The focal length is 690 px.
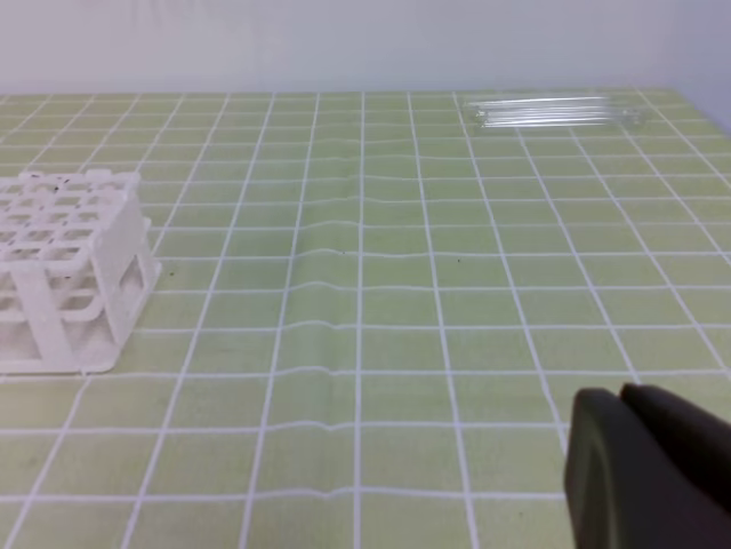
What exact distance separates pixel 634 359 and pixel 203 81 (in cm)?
55.5

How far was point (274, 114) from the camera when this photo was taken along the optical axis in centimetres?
68.7

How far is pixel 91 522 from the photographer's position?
28.5cm

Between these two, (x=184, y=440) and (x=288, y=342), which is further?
(x=288, y=342)

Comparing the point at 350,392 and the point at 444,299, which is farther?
the point at 444,299

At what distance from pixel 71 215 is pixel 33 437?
4.54 inches

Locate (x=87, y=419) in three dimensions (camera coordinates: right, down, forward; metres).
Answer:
(-0.127, 0.060, 0.335)

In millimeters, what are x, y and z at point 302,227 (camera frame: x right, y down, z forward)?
(-37, -48, 495)

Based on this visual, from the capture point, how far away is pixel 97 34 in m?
0.723

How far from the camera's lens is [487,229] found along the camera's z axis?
1.603ft

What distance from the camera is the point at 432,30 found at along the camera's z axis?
715mm

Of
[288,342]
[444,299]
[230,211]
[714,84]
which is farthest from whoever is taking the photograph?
[714,84]

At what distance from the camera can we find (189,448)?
318 millimetres

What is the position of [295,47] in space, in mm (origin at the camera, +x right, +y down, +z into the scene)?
(-60, -256, 727)

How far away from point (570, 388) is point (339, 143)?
1.152 feet

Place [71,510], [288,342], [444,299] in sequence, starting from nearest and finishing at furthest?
[71,510], [288,342], [444,299]

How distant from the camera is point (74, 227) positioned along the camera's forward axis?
35.5 centimetres

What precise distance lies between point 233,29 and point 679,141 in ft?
1.455

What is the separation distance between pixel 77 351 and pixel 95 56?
48.2 centimetres

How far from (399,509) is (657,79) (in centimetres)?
62.5

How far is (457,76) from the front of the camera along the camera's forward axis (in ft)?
2.428

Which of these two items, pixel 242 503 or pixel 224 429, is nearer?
pixel 242 503

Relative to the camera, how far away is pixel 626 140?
0.621m
